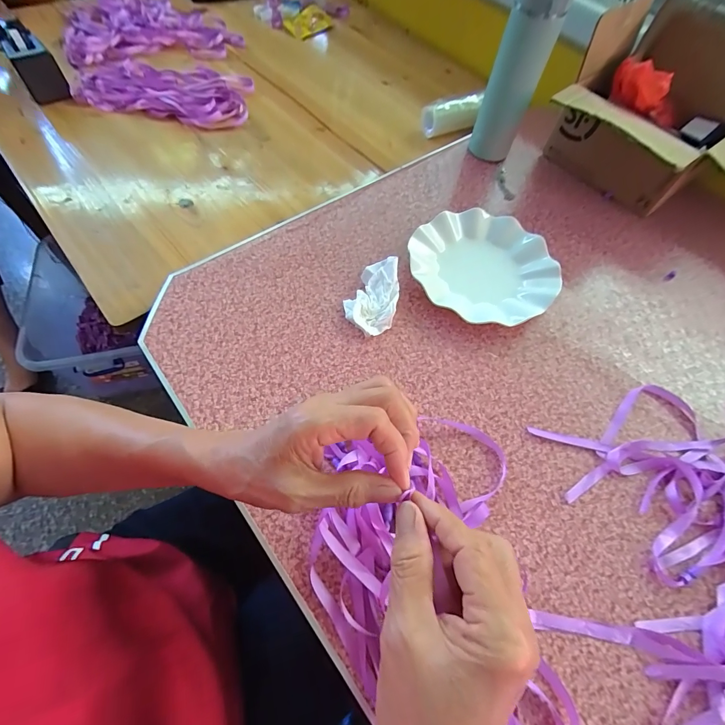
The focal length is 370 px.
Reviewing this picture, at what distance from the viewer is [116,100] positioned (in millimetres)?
641

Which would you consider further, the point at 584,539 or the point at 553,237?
the point at 553,237

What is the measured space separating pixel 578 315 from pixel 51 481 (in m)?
0.566

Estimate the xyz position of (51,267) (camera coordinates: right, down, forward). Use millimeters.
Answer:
(-991, -303, 1164)

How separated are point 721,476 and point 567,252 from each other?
31.1 centimetres

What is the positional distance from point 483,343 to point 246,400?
0.900 feet

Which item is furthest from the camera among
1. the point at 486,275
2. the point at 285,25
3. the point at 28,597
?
the point at 285,25

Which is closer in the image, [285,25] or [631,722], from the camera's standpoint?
[631,722]

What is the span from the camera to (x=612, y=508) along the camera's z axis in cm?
35.2

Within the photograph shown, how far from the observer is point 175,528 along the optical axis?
46.5cm

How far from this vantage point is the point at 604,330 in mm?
452

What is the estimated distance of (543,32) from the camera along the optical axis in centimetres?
44.0

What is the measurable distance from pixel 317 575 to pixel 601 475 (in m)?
0.291

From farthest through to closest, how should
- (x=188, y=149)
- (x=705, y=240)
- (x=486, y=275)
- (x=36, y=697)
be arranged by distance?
(x=188, y=149) > (x=705, y=240) > (x=486, y=275) > (x=36, y=697)

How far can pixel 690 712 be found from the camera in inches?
11.07

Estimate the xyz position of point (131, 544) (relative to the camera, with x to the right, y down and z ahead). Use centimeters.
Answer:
(-25.5, 20.2, 40.4)

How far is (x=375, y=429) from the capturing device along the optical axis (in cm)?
21.8

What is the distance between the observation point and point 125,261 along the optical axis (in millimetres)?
1169

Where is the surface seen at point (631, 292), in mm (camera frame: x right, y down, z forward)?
(354, -91, 481)

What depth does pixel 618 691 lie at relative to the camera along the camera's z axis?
0.286 metres

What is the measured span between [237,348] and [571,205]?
1.704ft

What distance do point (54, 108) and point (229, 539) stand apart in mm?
790

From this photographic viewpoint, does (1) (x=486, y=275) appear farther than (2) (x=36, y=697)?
Yes
